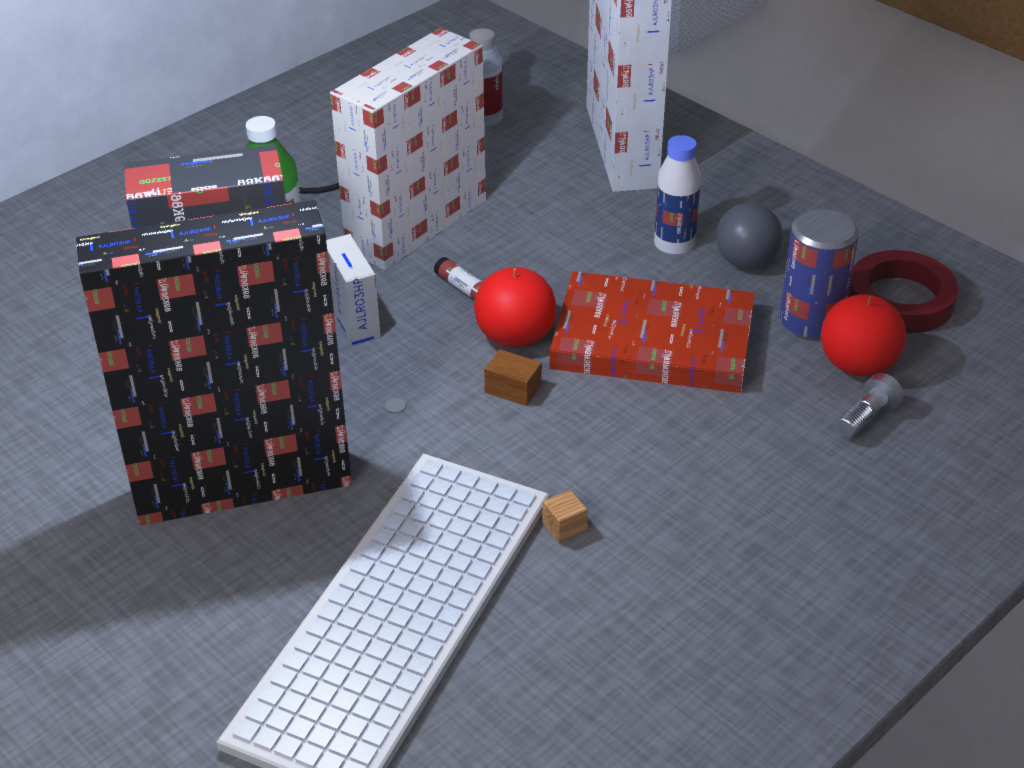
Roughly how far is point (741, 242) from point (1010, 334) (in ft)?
0.959

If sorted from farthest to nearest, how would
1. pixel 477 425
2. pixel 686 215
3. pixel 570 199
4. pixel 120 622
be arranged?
pixel 570 199 → pixel 686 215 → pixel 477 425 → pixel 120 622

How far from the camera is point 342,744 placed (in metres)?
1.225

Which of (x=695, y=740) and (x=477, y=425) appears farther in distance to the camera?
(x=477, y=425)

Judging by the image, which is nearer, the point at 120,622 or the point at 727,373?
the point at 120,622

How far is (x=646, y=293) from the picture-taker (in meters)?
1.635

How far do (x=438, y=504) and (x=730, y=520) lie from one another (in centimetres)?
26.6

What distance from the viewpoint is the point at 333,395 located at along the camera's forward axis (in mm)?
1384

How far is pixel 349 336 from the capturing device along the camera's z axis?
1614 millimetres

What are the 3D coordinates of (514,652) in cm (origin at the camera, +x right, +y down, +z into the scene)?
(0.2, 22.5, 131.3)

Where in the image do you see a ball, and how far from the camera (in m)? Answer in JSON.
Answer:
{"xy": [749, 236], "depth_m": 1.656}

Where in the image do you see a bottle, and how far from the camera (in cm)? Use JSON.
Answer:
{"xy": [678, 197], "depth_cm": 167.7}

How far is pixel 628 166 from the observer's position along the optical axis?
5.893 ft

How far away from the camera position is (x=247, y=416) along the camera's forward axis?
1.373 m

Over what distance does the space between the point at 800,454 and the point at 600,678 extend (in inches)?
13.06

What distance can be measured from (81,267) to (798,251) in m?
0.702

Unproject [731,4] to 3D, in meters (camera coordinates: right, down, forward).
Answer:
(0.470, -0.813, 3.355)

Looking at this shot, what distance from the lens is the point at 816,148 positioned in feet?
9.935

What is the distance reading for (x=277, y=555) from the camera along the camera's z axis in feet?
4.583
